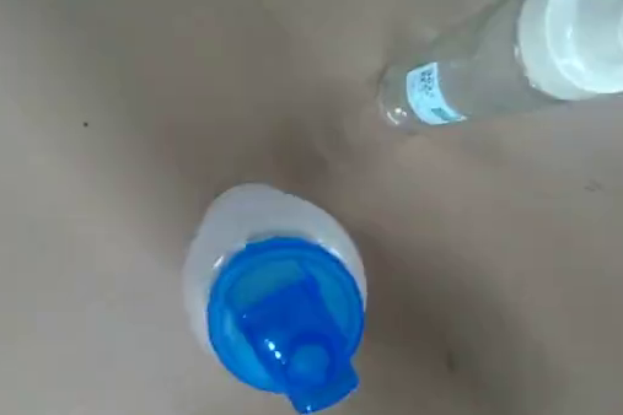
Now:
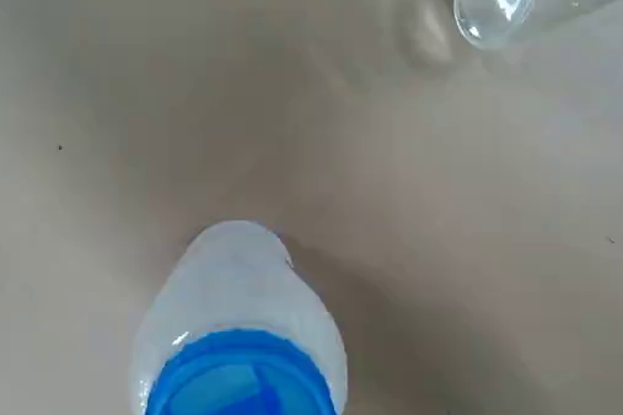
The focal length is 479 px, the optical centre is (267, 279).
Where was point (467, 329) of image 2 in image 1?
[464, 276]
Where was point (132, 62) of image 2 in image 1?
[149, 42]
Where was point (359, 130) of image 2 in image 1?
[358, 97]
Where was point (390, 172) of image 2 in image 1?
[387, 134]
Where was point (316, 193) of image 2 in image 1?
[321, 156]
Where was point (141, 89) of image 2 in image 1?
[159, 67]
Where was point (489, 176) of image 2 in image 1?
[477, 133]
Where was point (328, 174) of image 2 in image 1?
[332, 139]
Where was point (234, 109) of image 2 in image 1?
[243, 82]
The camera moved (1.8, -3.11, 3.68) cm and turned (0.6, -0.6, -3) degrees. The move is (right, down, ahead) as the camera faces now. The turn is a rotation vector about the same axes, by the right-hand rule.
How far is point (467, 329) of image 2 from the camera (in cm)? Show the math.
In image 1: (464, 276)
Lens distortion: small
Without the rotation = (464, 276) rotated by (-0.6, 0.6, 3) degrees = (470, 292)
Shift in y = 292 − 329 = -37 px
Pixels from centre = 292 − 279 = 13 px
Depth = (focal length × move down − pixels from centre × move ahead) ÷ shift = (479 × (-3.11) − 13 × 3.68) ÷ (-37) = (-1489.69 − 47.84) ÷ (-37) = -1537.53 ÷ (-37) = 41.6 cm
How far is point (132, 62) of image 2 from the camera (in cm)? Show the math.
In image 1: (149, 42)
Lens distortion: small
Without the rotation = (149, 42) rotated by (-0.6, 0.6, 3) degrees = (167, 43)
Shift in x = 167 − 132 = 35 px
Pixels from centre = 167 − 267 = -100 px
Depth = (focal length × move right − pixels from centre × move ahead) ÷ shift = (479 × 1.8 − (-100) × 3.68) ÷ 35 = (862.2 − (-368)) ÷ 35 = 1230.2 ÷ 35 = 35.1 cm
